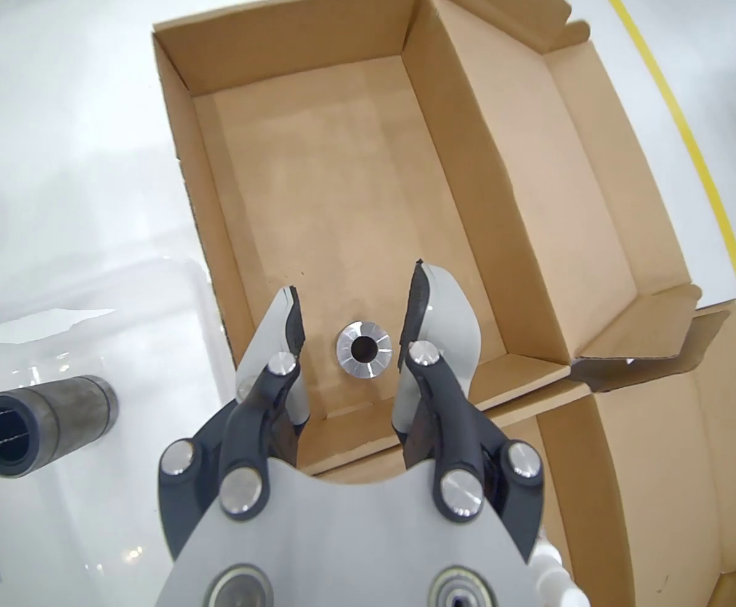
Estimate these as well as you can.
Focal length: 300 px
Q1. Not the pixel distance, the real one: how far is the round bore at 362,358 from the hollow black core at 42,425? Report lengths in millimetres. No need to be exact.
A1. 189

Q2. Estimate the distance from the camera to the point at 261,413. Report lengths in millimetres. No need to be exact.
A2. 74

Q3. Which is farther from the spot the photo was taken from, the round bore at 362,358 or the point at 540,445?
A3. point at 540,445

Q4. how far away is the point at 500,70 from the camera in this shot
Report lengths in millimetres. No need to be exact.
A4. 234

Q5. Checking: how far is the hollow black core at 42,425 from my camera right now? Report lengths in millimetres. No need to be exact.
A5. 154

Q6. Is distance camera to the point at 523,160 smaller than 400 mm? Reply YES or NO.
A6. YES

